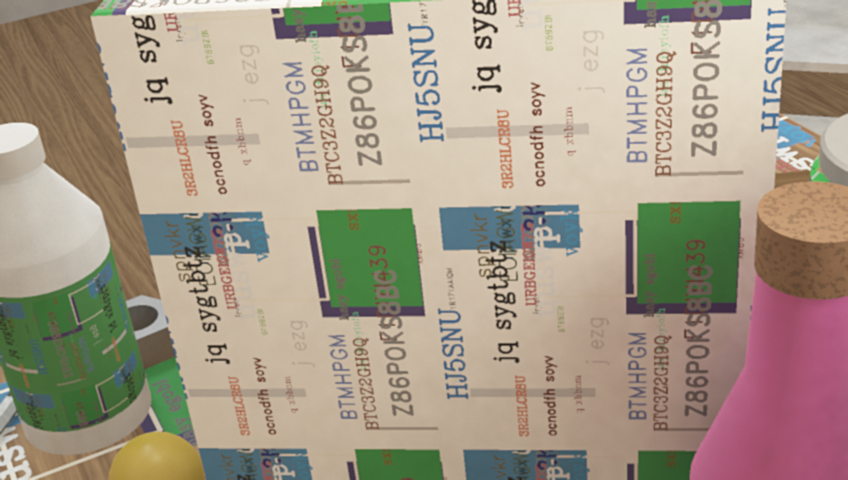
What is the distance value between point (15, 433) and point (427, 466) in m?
0.302

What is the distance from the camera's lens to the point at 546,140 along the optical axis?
35.0 centimetres

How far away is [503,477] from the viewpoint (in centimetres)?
42.1

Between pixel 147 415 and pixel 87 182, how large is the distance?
72.43 inches

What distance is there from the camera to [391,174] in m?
0.362

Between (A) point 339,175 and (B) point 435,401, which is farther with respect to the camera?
(B) point 435,401

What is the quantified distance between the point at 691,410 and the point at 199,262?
161mm

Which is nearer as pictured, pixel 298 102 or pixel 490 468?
pixel 298 102

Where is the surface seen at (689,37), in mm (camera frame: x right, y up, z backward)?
(70, 53, -329)

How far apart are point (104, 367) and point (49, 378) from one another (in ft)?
0.085

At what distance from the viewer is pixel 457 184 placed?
0.361 metres

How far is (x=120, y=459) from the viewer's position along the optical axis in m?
0.555

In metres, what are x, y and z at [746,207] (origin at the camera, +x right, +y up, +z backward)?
(0.091, 0.009, -0.355)

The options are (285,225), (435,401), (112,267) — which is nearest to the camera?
(285,225)

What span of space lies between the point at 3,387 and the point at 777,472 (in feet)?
1.519

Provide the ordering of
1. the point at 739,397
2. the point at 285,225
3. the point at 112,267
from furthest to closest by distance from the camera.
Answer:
the point at 112,267, the point at 285,225, the point at 739,397

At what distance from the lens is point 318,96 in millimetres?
351

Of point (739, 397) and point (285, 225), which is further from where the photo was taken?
point (285, 225)

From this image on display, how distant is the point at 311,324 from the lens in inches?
15.54

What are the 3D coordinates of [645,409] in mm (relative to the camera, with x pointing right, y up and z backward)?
(71, -54, -398)

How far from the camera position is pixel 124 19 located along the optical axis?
34.4cm

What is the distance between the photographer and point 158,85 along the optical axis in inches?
13.95

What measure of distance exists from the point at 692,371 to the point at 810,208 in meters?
0.085
